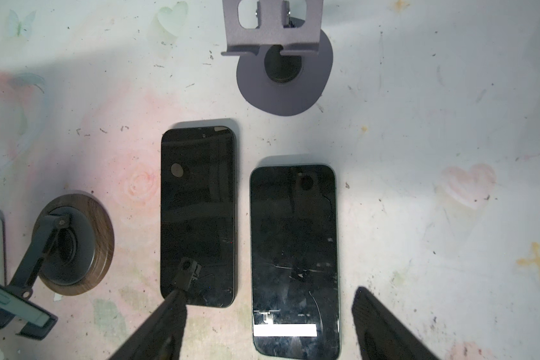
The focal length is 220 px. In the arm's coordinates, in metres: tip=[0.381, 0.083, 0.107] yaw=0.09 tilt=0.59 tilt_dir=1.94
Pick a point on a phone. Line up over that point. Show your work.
Phone: pixel (294, 233)
Going straight down, the gripper lands at: (284, 249)
Offset right in the picture ≈ 0.009 m
Offset up in the picture ≈ 0.012 m
Picture right, in the arm's axes = (cos(yaw), sin(yaw)) = (cos(0.09), sin(0.09)) = (0.996, 0.090)
Picture up, in the arm's axes = (-sin(yaw), cos(yaw)) = (-0.090, 0.996)
Move = offset right * picture right + offset up * picture up = 0.009 * (0.996, 0.090) + 0.012 * (-0.090, 0.996) = (0.008, 0.013) m
Target = tip + move = (0.381, 0.083) + (0.008, 0.013) = (0.389, 0.096) m
Length of the move = sqrt(0.008^2 + 0.013^2) = 0.015 m
Lined up to begin with (within 0.02 m)? 0.015 < 0.02, so yes
